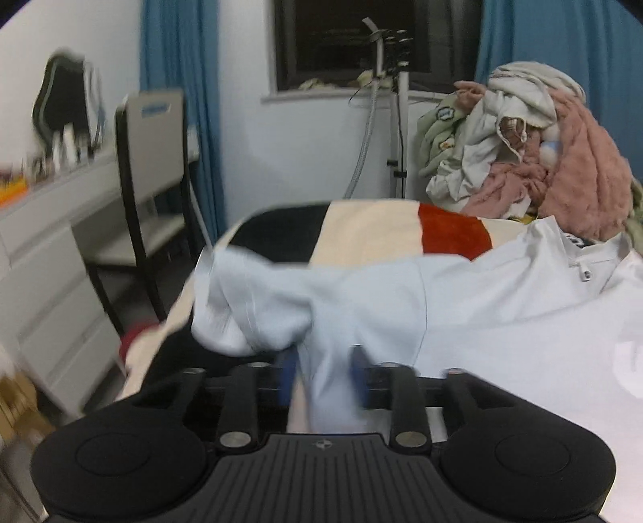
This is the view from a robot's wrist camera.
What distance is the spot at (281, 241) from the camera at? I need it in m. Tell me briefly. Approximately 0.300m.
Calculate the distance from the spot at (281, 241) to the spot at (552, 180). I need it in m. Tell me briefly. Somewhere around 0.847m.
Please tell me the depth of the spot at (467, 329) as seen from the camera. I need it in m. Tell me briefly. That's 0.171m.
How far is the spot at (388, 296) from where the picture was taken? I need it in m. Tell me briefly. Looks like 0.198m.
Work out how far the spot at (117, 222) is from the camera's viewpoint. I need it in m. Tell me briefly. Close to 1.081m.
